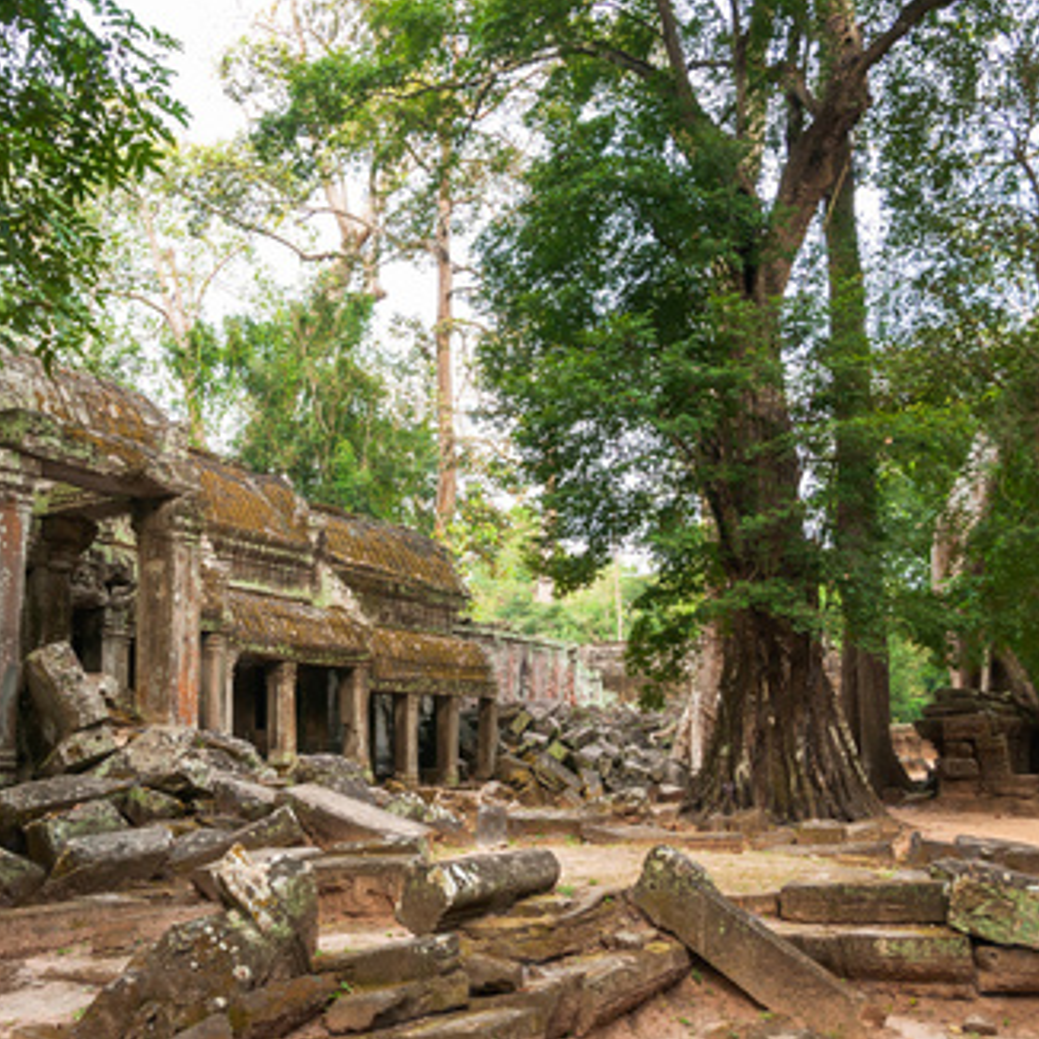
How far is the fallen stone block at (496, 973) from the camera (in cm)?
479.7
